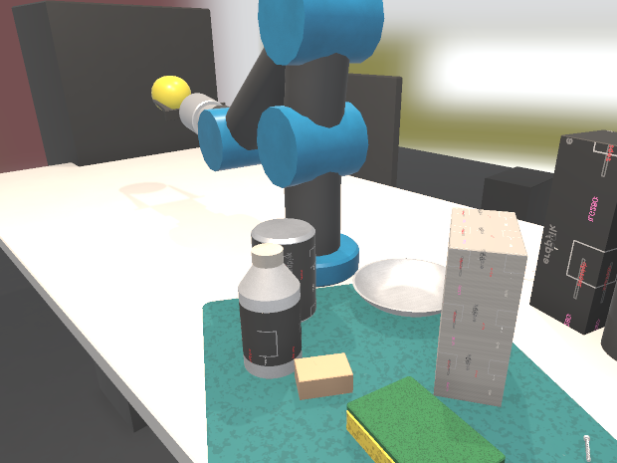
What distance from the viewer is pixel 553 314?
1.835 ft

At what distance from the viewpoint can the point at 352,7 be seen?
1.736 feet

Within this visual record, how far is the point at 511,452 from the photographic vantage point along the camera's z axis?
37.6cm

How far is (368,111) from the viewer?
163.5cm

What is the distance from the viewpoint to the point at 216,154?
800 mm

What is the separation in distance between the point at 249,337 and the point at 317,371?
7.4cm

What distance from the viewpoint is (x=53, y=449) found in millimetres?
1586

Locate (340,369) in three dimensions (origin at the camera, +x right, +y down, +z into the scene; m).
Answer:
(0.031, 0.131, 0.445)

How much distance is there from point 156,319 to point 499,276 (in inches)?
15.75

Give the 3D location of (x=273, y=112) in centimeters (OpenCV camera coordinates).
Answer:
(-4.4, -14.8, 59.6)

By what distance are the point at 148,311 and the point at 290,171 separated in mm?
247

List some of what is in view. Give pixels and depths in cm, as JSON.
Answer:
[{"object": "block", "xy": [323, 376], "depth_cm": 43.7}, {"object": "box", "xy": [479, 305], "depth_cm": 39.3}, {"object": "sponge", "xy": [425, 449], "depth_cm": 34.6}]

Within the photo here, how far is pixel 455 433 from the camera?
1.180 ft

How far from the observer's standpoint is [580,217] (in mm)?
506
